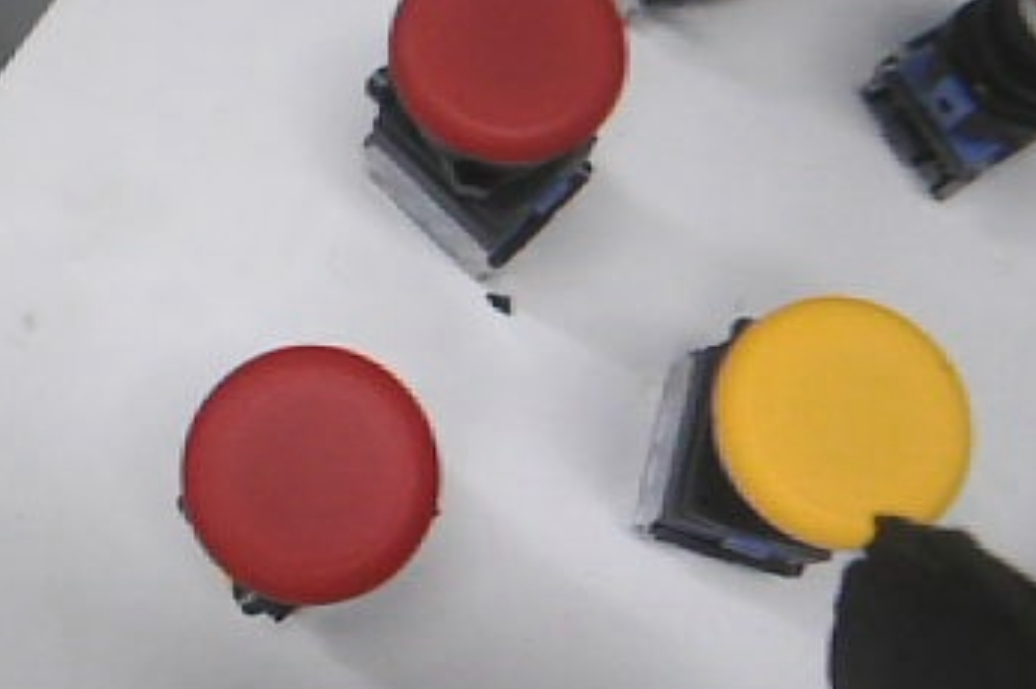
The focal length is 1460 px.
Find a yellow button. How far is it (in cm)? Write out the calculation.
Location: (837, 410)
Endpoints: (723, 462), (959, 376)
Apparent size = sqrt((959 - 723)**2 + (462 - 376)**2) = 251 px
Physical size ~ 3.8 cm
Depth = focal length * physical size / apparent size = 1460 * 3.8 / 251 = 22.1 cm
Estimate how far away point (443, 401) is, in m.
0.294
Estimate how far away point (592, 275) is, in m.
0.302
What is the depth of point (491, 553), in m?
0.287
